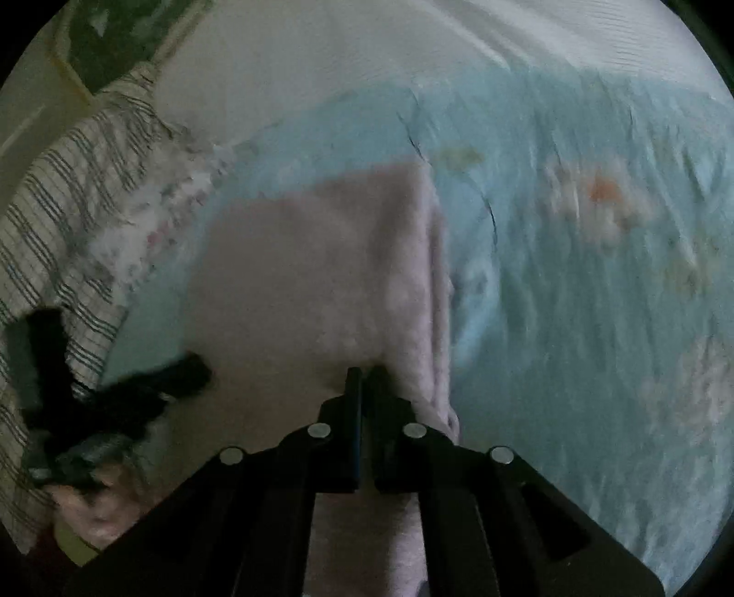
When you look at this picture and think about how far things are from the camera, which would you say is nearer, the spot at pixel (318,135) or the spot at pixel (396,109)?
Answer:
The spot at pixel (396,109) is closer.
how far away is the spot at pixel (293,146) from the camera in this shot
Answer:
The depth is 15.0in.
How far off is the spot at pixel (405,135) from whoever took this picture?
Answer:
The camera is 10.4in from the spot at pixel (405,135).
Determine the distance from the spot at pixel (176,185) to the spot at pixel (405,135).
Answer:
Roughly 19.0in.
Checking: how far is the spot at pixel (357,78) from my camera right now?
Answer:
Somewhere near 13.6in.
Out of the spot at pixel (176,185) and the spot at pixel (353,403), which one is the farther away?
Answer:
The spot at pixel (176,185), by depth.
What is the direct line distance between the spot at pixel (357,78) and the spot at pixel (318,135)?
Answer:
My estimate is 5.0in.
Checking: how far is the spot at pixel (396,109) from the spot at pixel (293,146)?
Answer:
Estimated: 6.8in.
